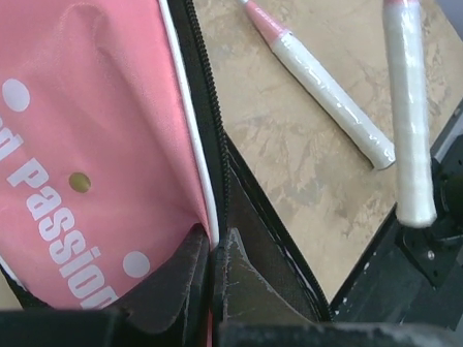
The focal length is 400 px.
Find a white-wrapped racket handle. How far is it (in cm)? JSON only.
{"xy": [287, 49], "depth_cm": 36.9}
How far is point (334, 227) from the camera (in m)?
0.369
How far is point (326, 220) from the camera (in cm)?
36.7
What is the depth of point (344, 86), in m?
0.423
